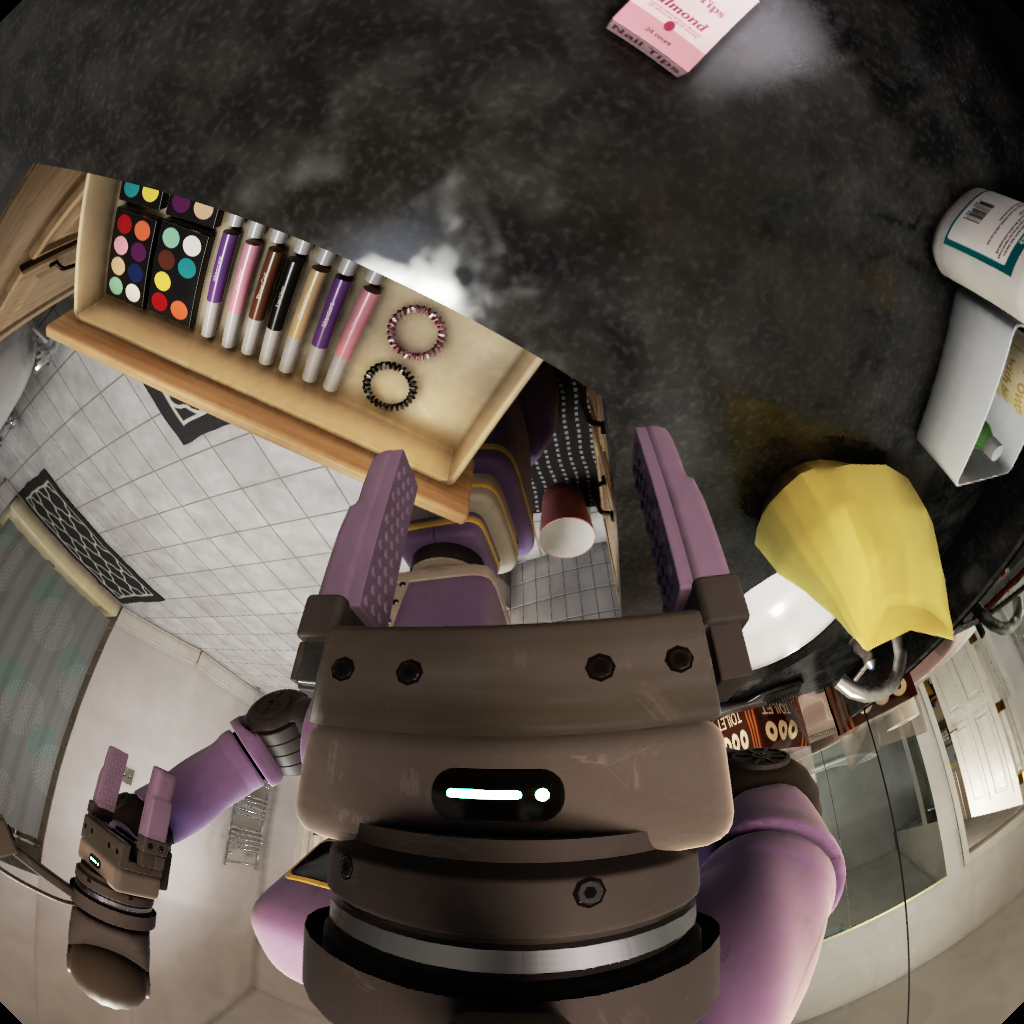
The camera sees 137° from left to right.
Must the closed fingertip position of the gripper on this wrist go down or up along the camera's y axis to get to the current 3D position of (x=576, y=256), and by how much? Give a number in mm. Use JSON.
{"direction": "up", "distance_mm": 137}

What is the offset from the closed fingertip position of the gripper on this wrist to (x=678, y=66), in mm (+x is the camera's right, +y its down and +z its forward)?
(84, -215, -7)

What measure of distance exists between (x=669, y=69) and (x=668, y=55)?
0.016 m

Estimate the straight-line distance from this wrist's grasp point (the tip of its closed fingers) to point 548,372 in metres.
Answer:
0.882

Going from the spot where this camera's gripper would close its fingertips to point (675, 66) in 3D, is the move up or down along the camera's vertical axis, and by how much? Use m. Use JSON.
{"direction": "up", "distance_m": 0.218}

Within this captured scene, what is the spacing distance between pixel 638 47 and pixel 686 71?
30mm

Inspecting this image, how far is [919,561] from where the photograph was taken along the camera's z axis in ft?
0.894

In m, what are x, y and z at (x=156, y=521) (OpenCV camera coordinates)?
(-1.658, 0.044, 1.510)

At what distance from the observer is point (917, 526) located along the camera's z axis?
0.916 ft

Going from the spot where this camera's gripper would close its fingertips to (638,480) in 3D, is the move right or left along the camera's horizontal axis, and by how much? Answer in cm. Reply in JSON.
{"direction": "right", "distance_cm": 3.5}

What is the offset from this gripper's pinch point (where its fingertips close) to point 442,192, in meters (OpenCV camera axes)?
(-0.042, -0.166, 0.065)

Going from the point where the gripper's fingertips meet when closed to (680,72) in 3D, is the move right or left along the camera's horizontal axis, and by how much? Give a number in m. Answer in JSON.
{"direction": "right", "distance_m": 0.088}

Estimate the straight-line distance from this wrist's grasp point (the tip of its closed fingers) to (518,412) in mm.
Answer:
769

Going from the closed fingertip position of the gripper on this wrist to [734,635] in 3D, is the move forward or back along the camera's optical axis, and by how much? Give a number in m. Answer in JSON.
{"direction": "back", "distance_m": 0.056}

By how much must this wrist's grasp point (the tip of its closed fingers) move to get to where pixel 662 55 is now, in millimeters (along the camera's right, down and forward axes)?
(76, -220, -10)

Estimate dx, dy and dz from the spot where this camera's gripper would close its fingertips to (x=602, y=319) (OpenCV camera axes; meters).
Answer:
(0.056, -0.107, 0.123)

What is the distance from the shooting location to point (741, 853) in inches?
4.14

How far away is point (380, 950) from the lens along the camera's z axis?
31 mm

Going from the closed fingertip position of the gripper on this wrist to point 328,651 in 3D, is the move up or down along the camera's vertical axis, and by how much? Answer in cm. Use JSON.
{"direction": "down", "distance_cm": 4.3}
